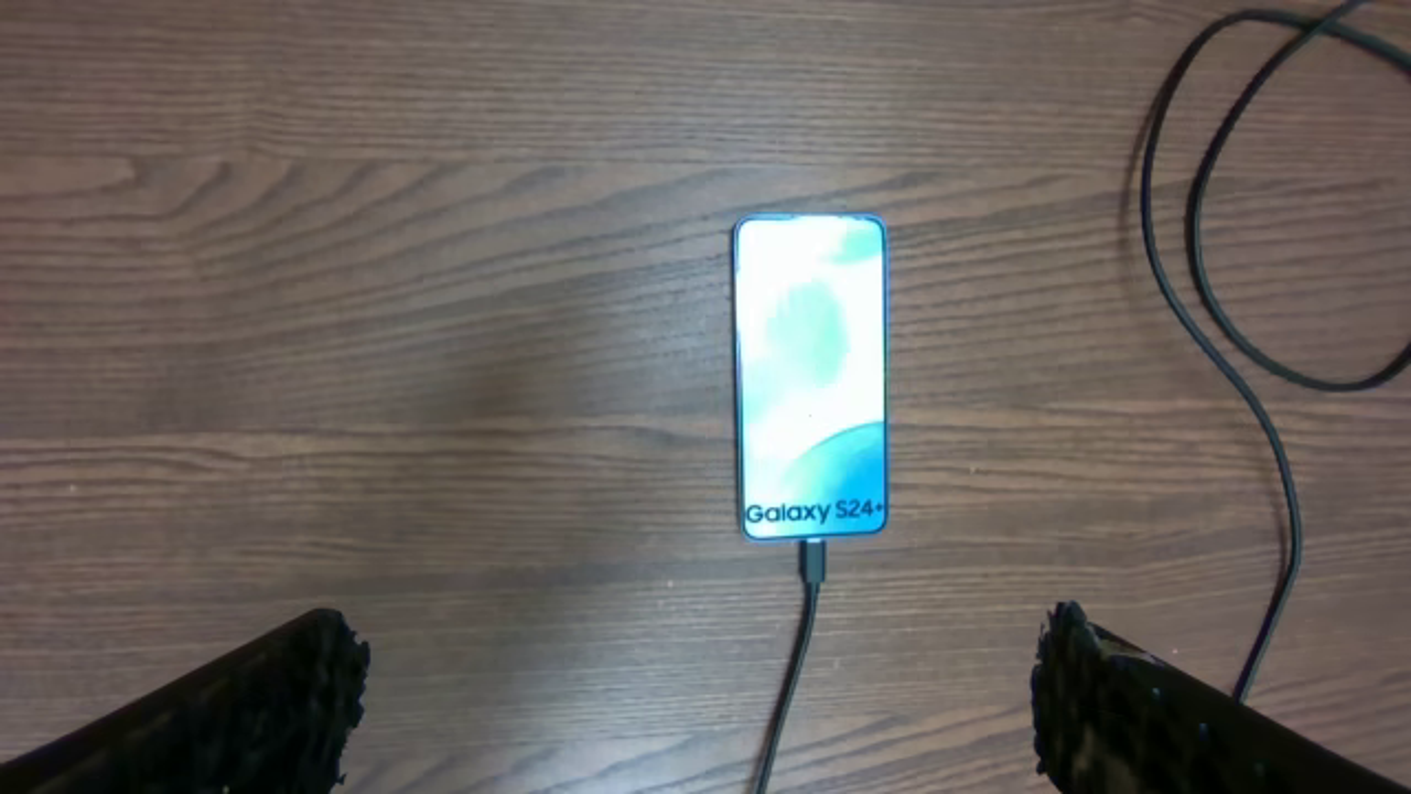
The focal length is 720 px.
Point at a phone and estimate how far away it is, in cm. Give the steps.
Position in the image: (810, 256)
Opposite edges: (811, 215), (811, 537)
Apparent size = 537 - 215 = 322 px
True size ≈ 15.7 cm
Depth = focal length * true size / apparent size = 720 * 15.7 / 322 = 35.1 cm
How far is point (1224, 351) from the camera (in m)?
0.391
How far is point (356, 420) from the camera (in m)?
0.333
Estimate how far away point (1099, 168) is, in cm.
37.4
